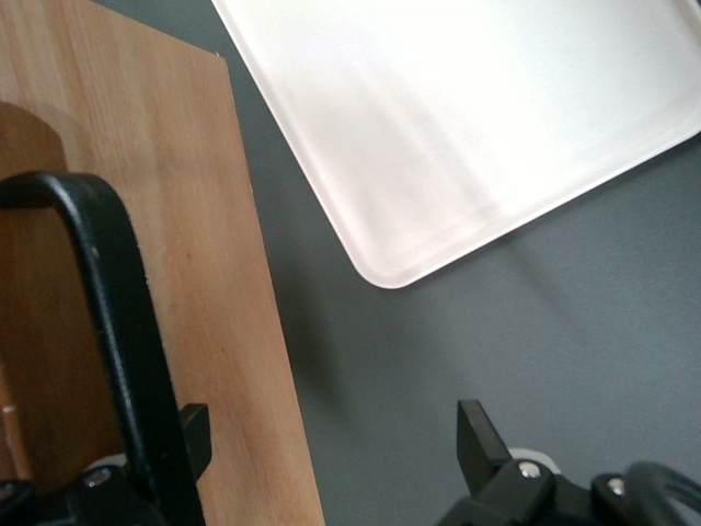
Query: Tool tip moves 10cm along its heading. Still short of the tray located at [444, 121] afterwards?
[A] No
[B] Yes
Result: B
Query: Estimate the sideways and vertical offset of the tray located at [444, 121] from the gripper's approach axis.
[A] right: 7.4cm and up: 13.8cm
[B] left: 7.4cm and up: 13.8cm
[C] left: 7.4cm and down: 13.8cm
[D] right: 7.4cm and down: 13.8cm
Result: A
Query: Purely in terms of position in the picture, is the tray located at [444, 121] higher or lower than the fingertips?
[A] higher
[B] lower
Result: A
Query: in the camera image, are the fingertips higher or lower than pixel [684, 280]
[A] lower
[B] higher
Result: A
